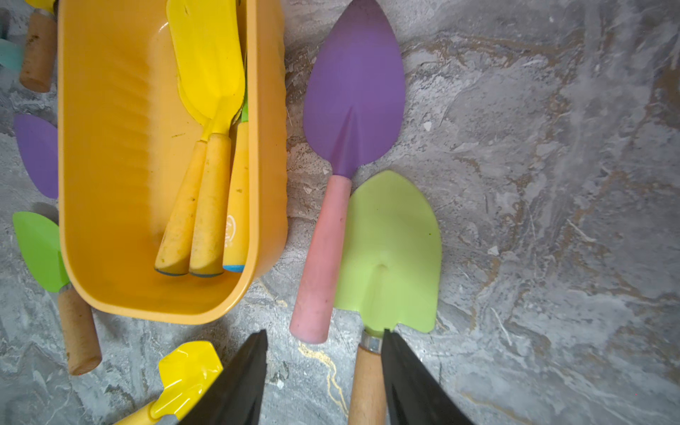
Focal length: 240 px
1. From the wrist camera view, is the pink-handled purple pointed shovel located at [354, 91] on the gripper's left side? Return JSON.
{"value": false}
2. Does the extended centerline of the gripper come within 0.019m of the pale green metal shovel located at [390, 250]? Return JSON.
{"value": false}
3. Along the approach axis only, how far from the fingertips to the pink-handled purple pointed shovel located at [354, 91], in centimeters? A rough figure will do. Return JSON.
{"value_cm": 13}
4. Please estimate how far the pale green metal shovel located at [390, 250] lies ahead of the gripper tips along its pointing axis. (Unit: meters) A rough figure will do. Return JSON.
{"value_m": 0.08}
